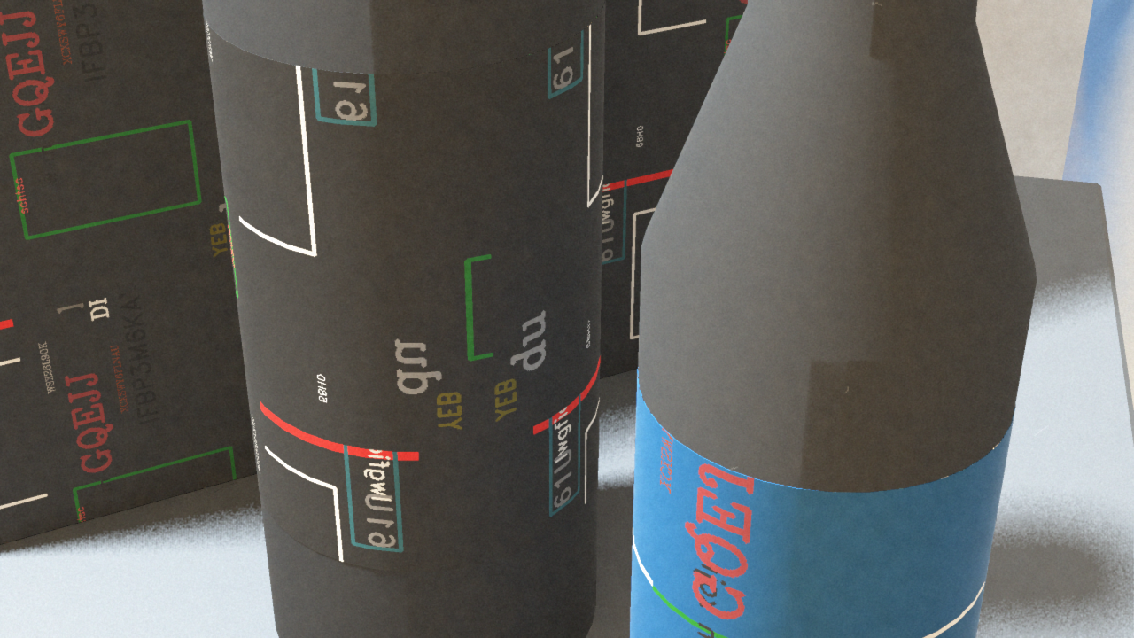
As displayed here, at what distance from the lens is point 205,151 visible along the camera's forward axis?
15.26 inches

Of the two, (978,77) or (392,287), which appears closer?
(978,77)

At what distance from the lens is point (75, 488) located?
0.415 metres

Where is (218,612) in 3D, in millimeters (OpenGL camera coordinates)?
(-82, -69, -393)

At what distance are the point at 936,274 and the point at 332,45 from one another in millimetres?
113

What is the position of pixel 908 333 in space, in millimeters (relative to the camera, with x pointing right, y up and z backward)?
(47, -2, -232)

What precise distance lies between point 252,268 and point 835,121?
138mm

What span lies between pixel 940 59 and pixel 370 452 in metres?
0.149

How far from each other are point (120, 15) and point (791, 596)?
202 mm

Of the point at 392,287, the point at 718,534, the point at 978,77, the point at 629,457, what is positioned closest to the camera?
the point at 978,77

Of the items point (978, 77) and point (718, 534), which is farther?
point (718, 534)

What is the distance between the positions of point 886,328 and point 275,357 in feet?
0.463

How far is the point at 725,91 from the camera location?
0.238 metres

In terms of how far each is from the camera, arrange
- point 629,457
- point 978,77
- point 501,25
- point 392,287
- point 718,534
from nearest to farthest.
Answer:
1. point 978,77
2. point 718,534
3. point 501,25
4. point 392,287
5. point 629,457

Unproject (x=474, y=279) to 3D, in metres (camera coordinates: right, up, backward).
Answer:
(-0.017, 0.007, -0.310)

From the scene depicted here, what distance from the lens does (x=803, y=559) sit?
0.824ft

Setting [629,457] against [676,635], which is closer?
[676,635]

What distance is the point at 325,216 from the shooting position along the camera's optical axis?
303 mm

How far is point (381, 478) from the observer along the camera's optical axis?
1.089 ft

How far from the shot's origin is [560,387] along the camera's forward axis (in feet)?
1.106

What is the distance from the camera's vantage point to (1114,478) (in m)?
0.438

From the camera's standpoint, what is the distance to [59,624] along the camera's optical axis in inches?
15.32

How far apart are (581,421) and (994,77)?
49.7cm
